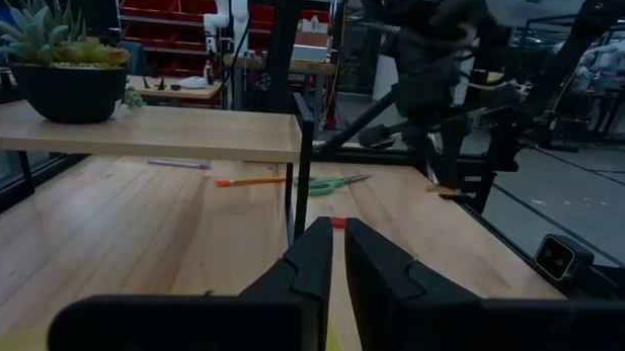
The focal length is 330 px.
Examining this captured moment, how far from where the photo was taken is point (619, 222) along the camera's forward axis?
2.65 metres

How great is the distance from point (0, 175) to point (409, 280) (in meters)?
0.64

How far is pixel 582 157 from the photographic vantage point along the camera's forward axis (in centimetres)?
448.6

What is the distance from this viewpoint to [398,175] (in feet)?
2.39

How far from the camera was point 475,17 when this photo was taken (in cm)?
35.2

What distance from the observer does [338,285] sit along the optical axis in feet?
1.20

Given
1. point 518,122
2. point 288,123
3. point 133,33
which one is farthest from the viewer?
point 133,33

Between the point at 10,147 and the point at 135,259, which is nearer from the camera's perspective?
the point at 10,147

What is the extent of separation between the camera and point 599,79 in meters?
4.18

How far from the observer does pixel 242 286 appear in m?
0.35

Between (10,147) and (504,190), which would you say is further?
(504,190)

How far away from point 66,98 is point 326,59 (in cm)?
230.2

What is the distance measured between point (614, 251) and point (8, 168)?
3067 mm

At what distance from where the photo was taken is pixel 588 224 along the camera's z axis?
2.56m

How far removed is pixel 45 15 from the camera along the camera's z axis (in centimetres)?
30.5

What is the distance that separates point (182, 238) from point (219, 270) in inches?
3.48

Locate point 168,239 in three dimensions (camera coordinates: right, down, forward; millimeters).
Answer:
(-185, 82, 419)

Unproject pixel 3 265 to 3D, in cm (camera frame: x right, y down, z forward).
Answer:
(-32.8, 9.6, 34.4)

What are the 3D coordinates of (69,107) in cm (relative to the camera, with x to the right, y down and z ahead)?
(-24.9, -6.9, 33.3)

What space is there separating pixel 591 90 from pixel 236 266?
5487 millimetres

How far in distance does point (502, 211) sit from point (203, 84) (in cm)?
255.1

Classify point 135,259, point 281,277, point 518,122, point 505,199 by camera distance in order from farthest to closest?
point 505,199 → point 518,122 → point 135,259 → point 281,277

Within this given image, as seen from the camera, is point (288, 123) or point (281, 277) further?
point (288, 123)
